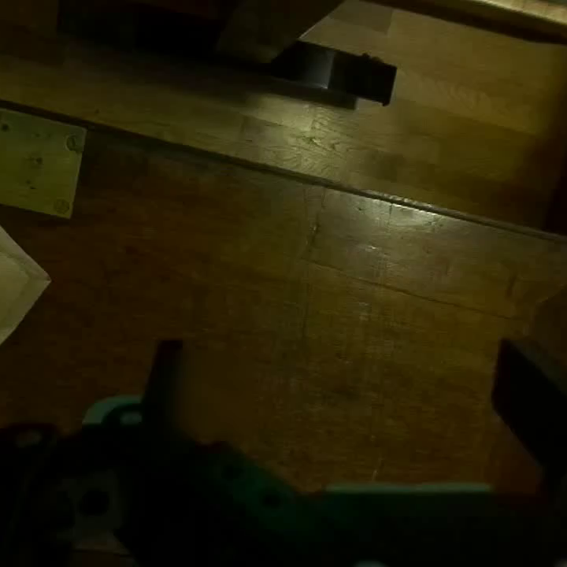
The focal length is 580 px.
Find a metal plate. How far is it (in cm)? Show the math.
Location: (21, 158)
Edge pixels: (11, 204), (31, 115)
Span in pixels = √((31 - 11)² + (204 - 115)²) = 91 px
True span ≈ 6.6 cm
Depth = focal length · true span / span in pixels = 580 · 6.6 / 91 = 42.1 cm
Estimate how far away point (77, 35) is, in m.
1.09
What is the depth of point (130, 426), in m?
0.11
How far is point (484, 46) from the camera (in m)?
1.22
